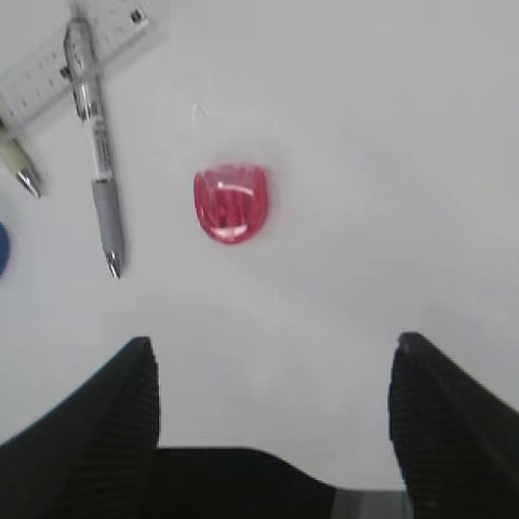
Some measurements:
> Check whether the red pencil sharpener at x=231, y=201 sits less than 10 cm away from the jaw tips. True or false?
False
